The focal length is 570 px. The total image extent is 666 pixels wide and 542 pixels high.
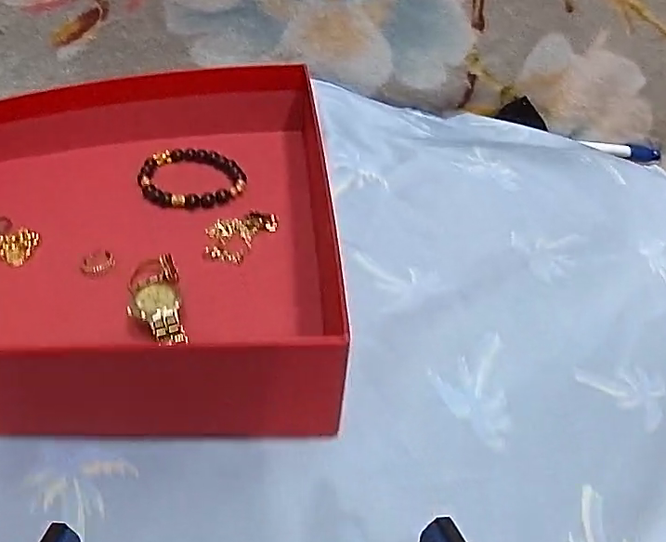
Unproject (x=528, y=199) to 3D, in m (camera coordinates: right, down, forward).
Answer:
(0.116, -0.045, 0.327)

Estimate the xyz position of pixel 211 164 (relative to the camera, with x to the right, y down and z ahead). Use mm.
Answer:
(-71, -66, 340)

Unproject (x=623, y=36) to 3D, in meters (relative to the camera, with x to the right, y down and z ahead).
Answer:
(0.231, -0.194, 0.388)

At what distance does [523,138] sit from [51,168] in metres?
0.329

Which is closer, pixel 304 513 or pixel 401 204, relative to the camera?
pixel 304 513

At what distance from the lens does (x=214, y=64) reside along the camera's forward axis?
0.425 meters

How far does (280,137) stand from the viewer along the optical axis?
36.9cm

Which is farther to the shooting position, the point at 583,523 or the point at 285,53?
the point at 285,53

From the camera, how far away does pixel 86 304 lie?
0.244 meters

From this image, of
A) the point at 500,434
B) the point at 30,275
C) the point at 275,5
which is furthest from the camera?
the point at 275,5

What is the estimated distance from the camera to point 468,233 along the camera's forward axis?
0.306 m

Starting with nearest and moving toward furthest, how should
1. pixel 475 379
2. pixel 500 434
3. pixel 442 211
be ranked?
pixel 500 434, pixel 475 379, pixel 442 211

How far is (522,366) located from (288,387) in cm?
11.3

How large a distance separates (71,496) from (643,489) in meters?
0.209

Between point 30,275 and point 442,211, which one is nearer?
point 30,275

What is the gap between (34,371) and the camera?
16.2cm

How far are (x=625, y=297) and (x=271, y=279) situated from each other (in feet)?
0.612

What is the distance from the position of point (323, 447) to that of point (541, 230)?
0.186 meters

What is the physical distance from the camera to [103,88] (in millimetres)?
341

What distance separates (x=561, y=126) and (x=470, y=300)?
264mm

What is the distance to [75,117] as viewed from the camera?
0.350 meters

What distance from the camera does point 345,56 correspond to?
0.422 metres

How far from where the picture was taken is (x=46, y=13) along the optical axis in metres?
0.375
